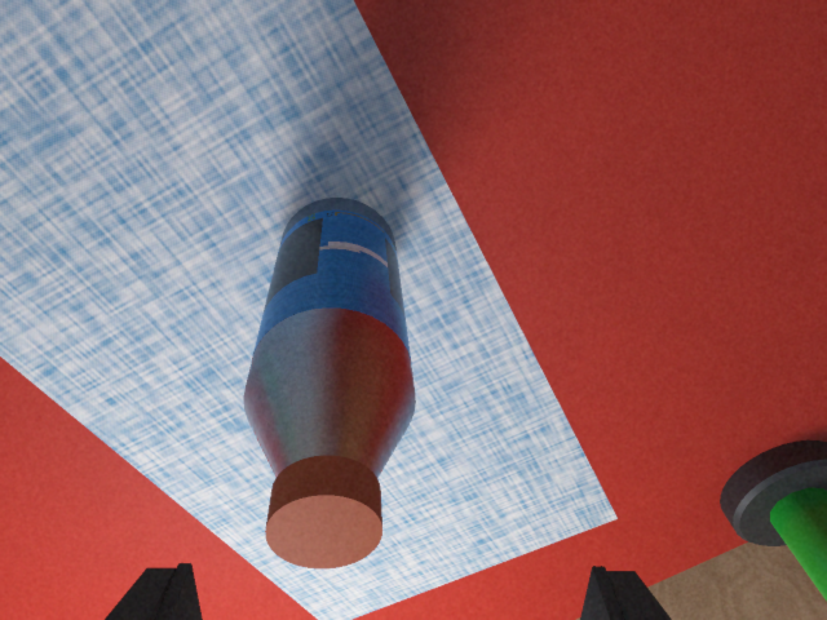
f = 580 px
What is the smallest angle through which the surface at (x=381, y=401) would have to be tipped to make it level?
65 degrees
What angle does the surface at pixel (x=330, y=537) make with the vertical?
90 degrees
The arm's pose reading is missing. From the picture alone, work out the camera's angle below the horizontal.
57 degrees
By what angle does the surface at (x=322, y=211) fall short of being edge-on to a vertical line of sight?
0 degrees
